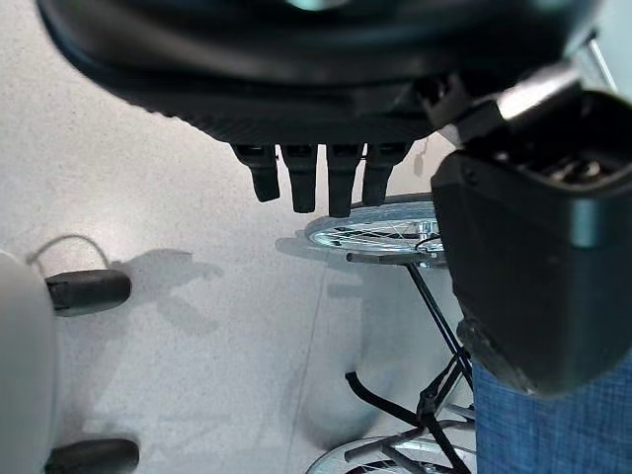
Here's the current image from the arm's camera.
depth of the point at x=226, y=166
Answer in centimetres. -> 59.9 centimetres
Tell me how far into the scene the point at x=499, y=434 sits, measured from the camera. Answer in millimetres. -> 512 millimetres
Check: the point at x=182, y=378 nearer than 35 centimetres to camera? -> no
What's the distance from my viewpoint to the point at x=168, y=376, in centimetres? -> 56.9 centimetres
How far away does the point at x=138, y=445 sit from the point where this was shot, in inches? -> 21.5 inches
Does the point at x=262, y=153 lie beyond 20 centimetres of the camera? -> no
